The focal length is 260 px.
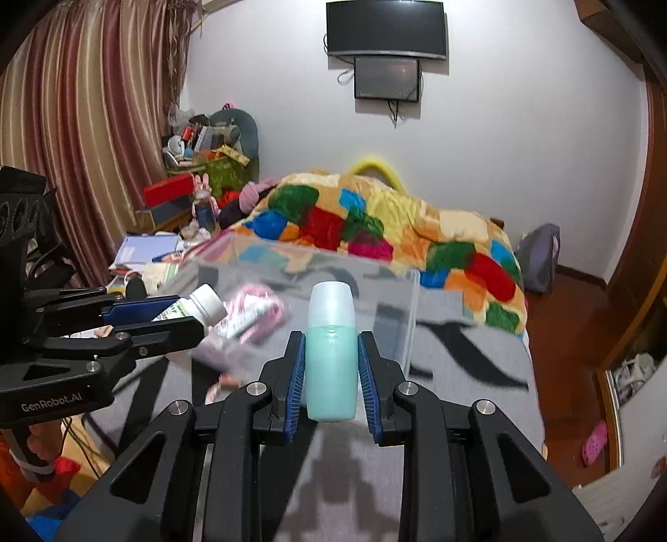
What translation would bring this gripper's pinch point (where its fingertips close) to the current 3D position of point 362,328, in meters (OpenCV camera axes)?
(0.040, 0.025, 0.169)

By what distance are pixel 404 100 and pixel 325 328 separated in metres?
1.57

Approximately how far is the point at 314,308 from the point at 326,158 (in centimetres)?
173.3

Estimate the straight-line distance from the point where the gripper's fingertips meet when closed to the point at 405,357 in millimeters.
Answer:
81

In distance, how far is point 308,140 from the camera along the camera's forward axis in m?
1.61

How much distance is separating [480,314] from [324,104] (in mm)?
1567

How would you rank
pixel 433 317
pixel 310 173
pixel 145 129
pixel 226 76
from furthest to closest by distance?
pixel 226 76, pixel 145 129, pixel 310 173, pixel 433 317

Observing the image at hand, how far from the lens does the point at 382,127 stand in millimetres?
1404

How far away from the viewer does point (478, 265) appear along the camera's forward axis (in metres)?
0.59

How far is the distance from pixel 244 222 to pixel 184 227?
542 mm

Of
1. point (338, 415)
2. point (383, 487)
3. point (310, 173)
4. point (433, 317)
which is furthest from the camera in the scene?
point (310, 173)

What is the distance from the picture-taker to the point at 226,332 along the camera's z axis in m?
0.24

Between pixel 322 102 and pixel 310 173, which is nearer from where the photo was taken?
pixel 310 173

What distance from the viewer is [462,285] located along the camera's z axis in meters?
0.55

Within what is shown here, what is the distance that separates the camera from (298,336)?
0.11 metres

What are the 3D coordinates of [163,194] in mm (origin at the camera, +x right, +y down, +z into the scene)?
(-804, -402, 1033)

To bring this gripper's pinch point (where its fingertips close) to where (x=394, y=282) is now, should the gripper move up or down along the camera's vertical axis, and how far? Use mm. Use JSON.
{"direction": "up", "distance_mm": 30}

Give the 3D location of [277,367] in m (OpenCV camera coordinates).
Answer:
(-0.019, 0.034, 0.092)

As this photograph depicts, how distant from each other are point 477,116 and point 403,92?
1.557ft

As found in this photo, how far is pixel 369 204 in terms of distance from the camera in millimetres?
832

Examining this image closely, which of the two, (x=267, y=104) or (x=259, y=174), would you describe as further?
(x=259, y=174)

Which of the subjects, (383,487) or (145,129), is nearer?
(383,487)

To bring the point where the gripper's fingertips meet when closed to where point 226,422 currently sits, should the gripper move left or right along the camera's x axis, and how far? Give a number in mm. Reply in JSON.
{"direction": "left", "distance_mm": 30}

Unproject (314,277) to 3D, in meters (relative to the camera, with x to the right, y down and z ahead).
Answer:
(-0.016, 0.001, 0.327)

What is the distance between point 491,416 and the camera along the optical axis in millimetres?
58

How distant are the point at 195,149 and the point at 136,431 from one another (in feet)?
6.20

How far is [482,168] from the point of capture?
130.9cm
